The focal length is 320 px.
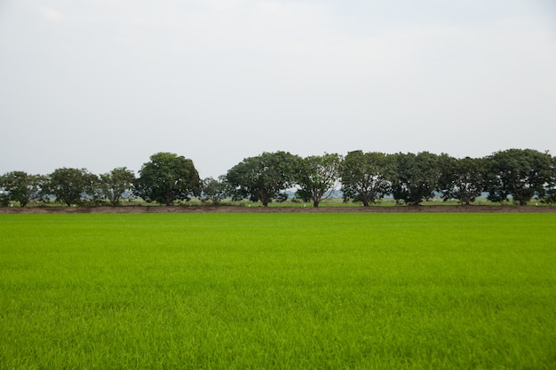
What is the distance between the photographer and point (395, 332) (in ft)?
16.2

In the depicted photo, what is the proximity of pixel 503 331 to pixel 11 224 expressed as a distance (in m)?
34.8

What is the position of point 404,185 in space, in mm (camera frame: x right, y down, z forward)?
(22150, 0, 56000)

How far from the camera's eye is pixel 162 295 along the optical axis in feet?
22.8

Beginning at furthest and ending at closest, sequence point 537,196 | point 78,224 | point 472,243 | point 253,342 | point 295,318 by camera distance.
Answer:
1. point 537,196
2. point 78,224
3. point 472,243
4. point 295,318
5. point 253,342

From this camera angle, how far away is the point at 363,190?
5553 cm

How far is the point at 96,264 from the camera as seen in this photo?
34.2ft

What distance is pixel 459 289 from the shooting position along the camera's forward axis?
7230 millimetres

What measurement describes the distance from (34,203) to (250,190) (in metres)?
37.4

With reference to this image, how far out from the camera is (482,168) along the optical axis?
52.2 meters

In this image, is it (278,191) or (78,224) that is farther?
(278,191)

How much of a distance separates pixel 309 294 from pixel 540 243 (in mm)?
13930

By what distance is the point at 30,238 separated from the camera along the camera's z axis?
1806 centimetres

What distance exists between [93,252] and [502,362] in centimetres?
1385

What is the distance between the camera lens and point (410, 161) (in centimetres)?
5450

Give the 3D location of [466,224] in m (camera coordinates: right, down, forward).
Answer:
(15.63, 3.24, 26.50)

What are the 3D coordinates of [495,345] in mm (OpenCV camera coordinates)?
(3091, 2288, 4555)

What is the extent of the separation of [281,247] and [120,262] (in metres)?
6.60

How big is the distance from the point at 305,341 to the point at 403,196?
185ft

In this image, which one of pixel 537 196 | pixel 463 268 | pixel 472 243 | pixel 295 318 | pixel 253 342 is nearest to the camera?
pixel 253 342

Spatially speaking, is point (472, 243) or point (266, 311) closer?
point (266, 311)

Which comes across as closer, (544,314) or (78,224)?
(544,314)

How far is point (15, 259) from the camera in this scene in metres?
11.5
